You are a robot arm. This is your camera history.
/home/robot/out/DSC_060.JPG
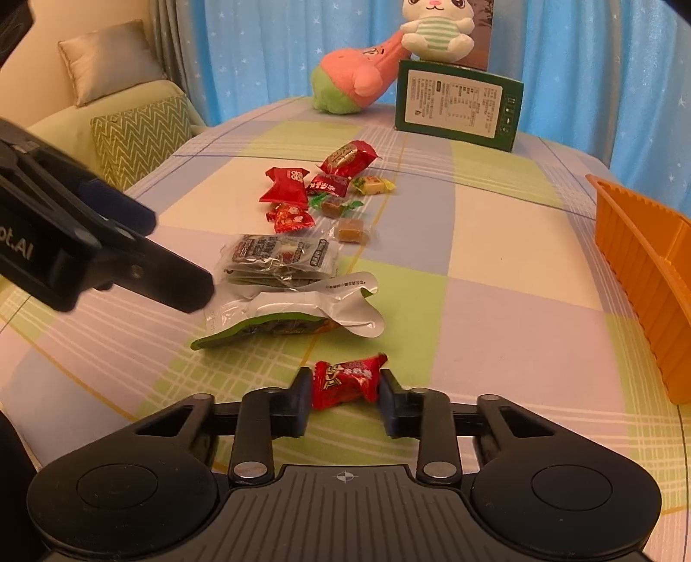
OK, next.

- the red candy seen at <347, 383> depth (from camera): 5.9in
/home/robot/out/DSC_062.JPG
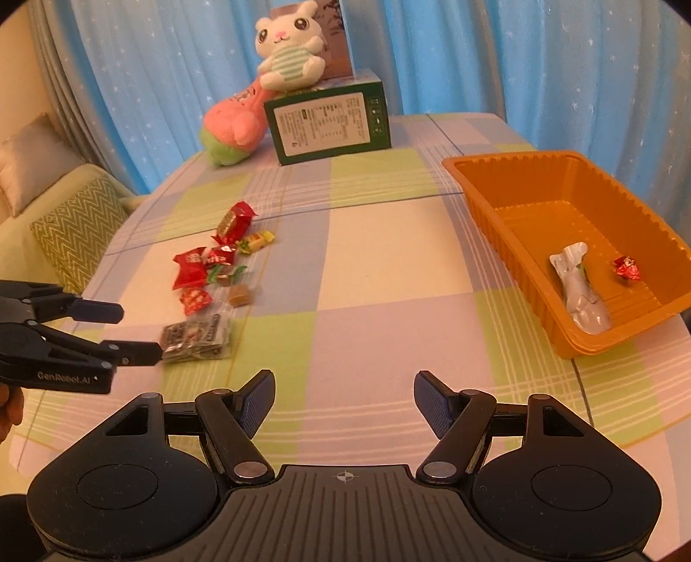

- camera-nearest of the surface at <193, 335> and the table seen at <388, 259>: the surface at <193, 335>
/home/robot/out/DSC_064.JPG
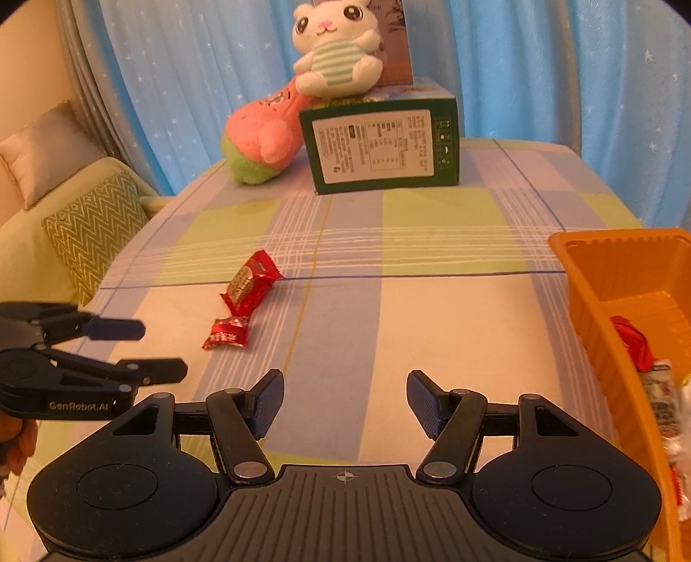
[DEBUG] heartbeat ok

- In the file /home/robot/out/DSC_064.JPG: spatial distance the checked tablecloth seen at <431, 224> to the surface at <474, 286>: 4.1in
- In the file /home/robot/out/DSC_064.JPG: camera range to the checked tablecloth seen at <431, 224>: 14.0in
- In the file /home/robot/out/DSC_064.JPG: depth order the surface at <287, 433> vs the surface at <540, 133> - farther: the surface at <540, 133>
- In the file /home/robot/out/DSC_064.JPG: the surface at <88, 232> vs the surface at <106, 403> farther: the surface at <88, 232>
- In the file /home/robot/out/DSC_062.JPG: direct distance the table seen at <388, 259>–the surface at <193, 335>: 8.2in
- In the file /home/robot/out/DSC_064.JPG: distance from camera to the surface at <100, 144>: 40.5in
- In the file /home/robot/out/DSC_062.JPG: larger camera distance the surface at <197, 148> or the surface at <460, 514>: the surface at <197, 148>
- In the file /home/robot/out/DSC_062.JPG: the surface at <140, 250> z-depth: 17.8in
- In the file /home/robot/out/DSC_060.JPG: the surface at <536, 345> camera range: 7.5in
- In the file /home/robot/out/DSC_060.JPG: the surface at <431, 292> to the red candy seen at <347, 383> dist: 4.2in
